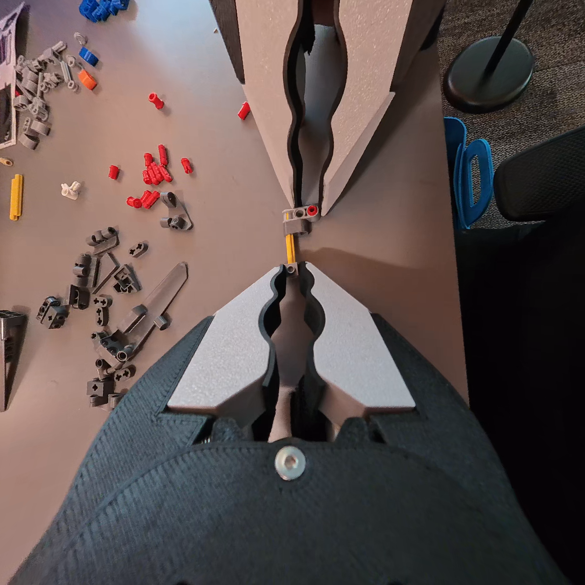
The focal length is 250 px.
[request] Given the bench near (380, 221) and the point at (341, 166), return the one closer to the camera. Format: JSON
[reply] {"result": "point at (341, 166)"}
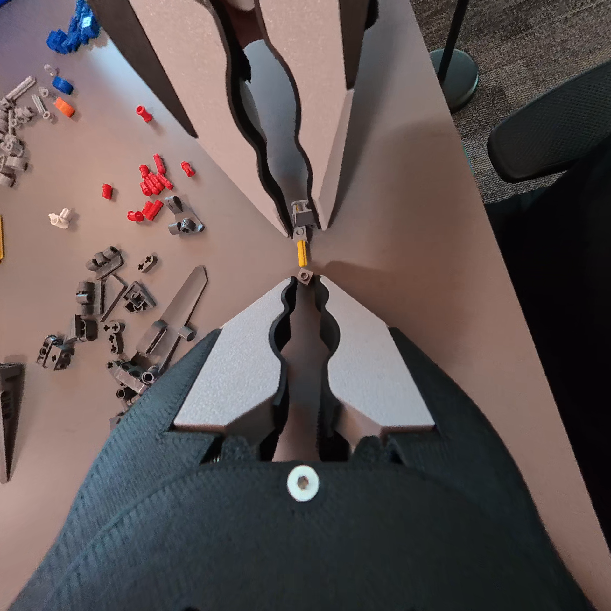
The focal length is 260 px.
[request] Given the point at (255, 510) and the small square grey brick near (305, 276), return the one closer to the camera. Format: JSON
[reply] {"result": "point at (255, 510)"}
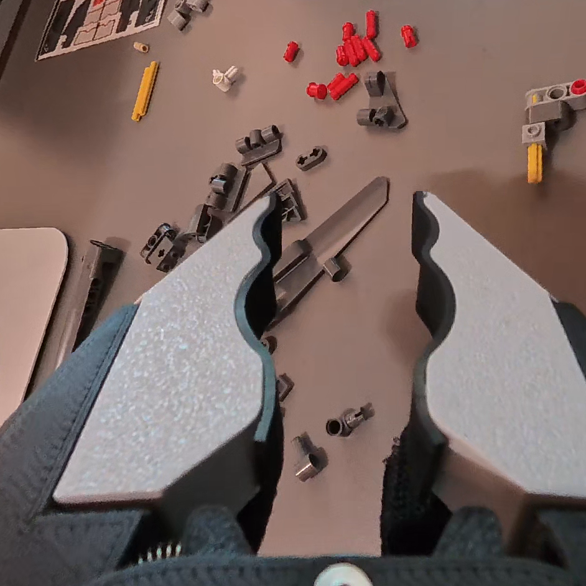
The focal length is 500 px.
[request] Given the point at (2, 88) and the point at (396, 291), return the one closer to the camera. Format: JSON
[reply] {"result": "point at (396, 291)"}
